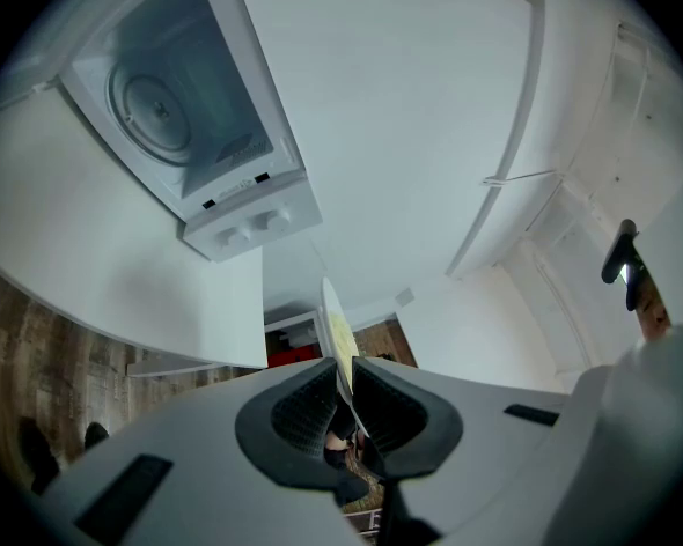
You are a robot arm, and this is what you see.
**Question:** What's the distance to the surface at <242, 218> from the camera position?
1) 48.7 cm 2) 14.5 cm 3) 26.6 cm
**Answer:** 3

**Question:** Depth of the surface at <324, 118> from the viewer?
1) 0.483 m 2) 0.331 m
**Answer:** 1

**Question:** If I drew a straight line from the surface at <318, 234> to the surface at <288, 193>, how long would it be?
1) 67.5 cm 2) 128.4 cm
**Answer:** 1

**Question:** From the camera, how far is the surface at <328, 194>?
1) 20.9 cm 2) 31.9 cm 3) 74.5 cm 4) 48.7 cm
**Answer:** 3

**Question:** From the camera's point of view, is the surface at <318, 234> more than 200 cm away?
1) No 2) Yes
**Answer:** 1

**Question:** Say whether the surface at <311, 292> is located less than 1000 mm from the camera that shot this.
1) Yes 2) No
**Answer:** 2

